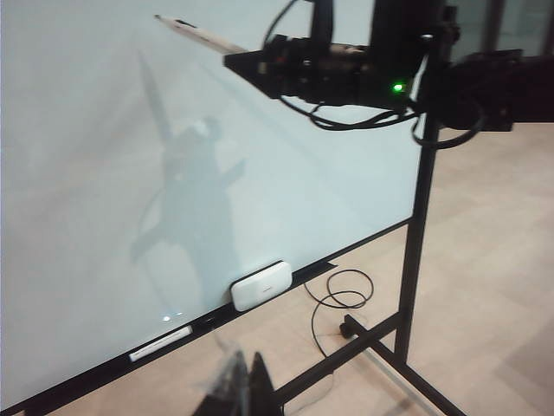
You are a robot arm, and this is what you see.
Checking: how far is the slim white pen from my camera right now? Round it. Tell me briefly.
44 centimetres.

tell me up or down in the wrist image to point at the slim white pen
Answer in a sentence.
The answer is up.

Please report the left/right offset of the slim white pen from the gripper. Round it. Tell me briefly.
Just about 7 centimetres to the left.

